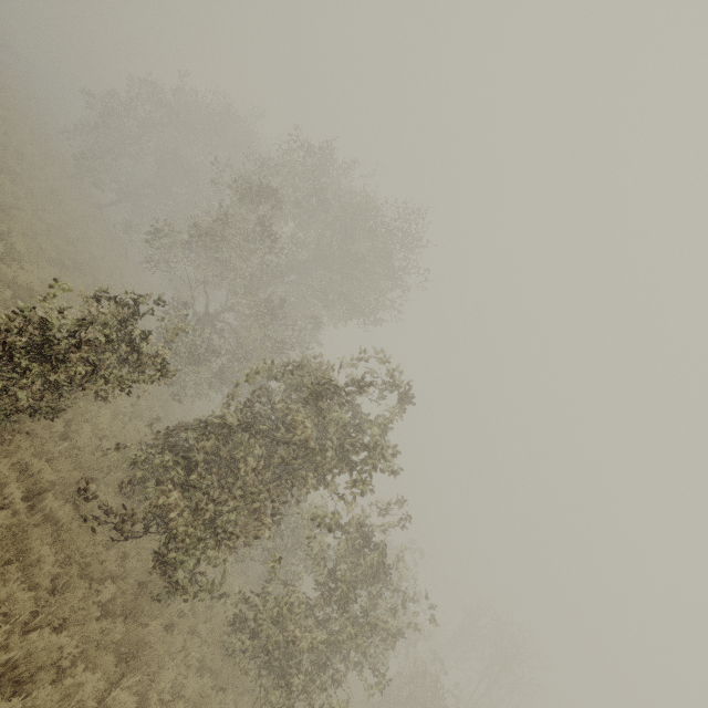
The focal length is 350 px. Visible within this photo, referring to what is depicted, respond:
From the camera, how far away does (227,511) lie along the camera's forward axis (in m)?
6.69

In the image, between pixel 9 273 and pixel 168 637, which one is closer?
pixel 168 637

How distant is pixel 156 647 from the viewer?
686 cm

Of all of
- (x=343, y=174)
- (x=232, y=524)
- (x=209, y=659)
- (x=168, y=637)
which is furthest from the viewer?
(x=343, y=174)

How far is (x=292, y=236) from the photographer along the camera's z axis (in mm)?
19969

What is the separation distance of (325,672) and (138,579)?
4895 millimetres

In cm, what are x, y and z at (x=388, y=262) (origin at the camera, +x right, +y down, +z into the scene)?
(212, -556, 2158)

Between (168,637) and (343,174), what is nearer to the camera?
(168,637)

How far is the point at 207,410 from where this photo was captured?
2558 centimetres

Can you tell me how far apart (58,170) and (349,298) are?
2376cm

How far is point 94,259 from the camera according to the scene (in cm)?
2003

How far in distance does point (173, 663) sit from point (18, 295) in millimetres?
10532

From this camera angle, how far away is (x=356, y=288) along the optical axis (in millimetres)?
20891

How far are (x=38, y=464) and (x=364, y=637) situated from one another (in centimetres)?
877

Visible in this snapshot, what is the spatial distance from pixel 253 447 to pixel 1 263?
10169mm

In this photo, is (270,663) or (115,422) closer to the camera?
(270,663)

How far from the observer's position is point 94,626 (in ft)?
19.5

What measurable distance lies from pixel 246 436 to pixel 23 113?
35.0m

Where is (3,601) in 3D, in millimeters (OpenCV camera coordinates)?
(-5146, 3634, 5203)

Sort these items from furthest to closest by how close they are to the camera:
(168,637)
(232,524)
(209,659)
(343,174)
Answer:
(343,174)
(209,659)
(168,637)
(232,524)

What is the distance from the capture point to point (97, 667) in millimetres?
5512

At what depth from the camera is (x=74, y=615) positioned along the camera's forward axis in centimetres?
595
